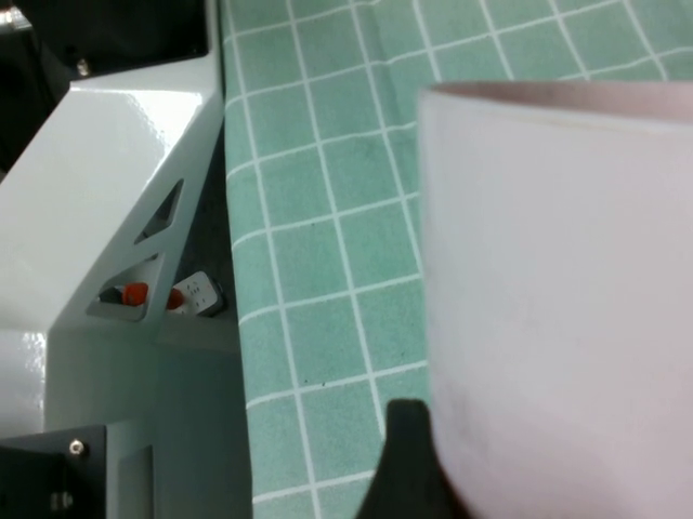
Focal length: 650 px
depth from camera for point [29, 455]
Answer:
About 316 mm.
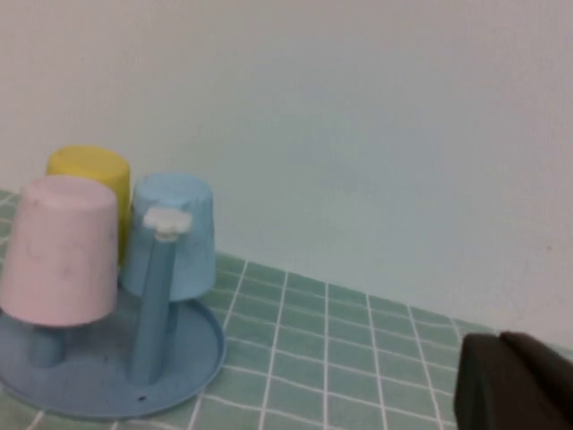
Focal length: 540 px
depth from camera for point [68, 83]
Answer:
About 570 mm.
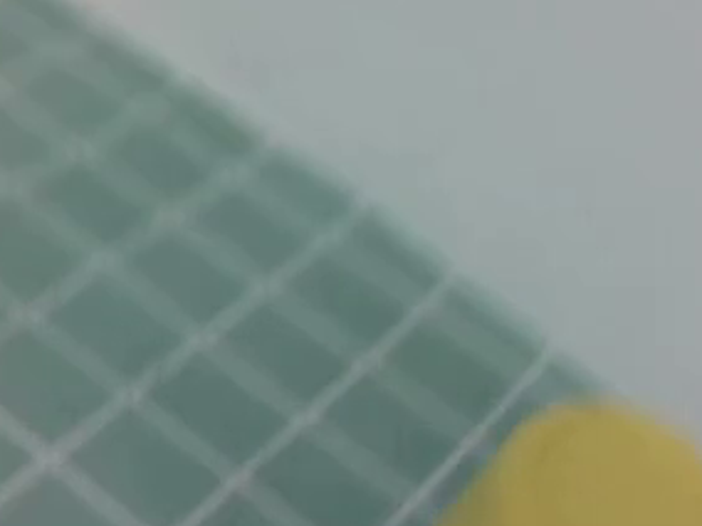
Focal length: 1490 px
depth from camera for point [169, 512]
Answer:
About 474 mm.
